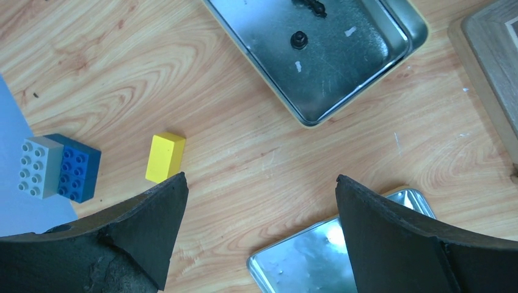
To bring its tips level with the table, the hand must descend 123 mm.
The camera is 263 mm above the table.
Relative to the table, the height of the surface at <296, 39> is 17 mm.
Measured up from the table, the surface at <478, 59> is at 23 mm.
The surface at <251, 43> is 0 mm above the table.
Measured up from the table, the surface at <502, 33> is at 25 mm.
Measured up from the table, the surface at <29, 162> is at 41 mm.
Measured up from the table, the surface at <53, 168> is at 30 mm.
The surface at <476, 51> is 24 mm above the table.
